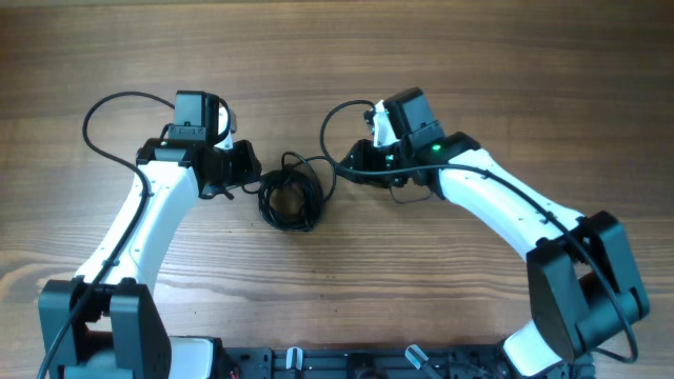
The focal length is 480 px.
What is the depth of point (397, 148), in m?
0.730
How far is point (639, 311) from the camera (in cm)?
45.5
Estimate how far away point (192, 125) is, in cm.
64.2
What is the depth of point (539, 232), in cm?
46.5
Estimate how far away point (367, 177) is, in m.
0.744
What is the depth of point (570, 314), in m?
0.440
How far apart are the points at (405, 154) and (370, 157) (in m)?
0.068
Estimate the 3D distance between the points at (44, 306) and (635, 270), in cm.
53.4
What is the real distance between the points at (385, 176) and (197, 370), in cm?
38.6
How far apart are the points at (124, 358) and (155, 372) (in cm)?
3.6
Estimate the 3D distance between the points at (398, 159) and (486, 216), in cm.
20.0
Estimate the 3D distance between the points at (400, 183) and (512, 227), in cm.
31.2
